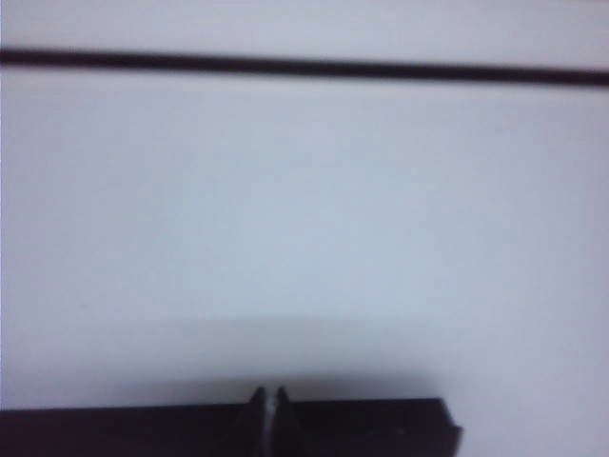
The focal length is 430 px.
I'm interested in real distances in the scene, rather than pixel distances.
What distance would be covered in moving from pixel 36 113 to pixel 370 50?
3.69 inches

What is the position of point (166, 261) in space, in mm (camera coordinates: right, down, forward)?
(-44, 10, 130)

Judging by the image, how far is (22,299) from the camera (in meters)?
0.129

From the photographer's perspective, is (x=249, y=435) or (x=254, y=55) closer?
(x=249, y=435)

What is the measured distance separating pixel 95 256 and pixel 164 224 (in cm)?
2.2

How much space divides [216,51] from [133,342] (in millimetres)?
90

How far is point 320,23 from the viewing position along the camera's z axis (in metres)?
0.117

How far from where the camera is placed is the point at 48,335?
13.2 cm

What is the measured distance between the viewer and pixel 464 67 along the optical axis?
0.126 metres

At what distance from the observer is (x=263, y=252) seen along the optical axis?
13.3 centimetres

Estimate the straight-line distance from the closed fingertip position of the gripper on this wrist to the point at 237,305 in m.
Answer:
0.045

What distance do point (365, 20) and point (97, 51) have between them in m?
0.072

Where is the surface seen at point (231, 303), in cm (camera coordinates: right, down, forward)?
(-2.5, 2.3, 13.5)

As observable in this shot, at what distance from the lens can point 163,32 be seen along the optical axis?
11.4 cm

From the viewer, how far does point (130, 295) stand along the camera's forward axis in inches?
5.15

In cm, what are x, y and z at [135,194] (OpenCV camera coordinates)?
(-5.1, -1.0, 12.5)

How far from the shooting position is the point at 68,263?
0.128 meters

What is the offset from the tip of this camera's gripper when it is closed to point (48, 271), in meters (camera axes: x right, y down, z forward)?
(-0.069, -0.025, 0.033)

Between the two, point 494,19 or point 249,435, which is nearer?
point 249,435

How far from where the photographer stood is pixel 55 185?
0.124 metres

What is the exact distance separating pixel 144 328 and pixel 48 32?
8.6 centimetres

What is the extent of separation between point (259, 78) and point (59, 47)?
0.171ft

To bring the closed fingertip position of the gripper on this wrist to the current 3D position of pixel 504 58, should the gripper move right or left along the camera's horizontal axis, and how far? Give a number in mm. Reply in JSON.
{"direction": "right", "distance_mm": 65}
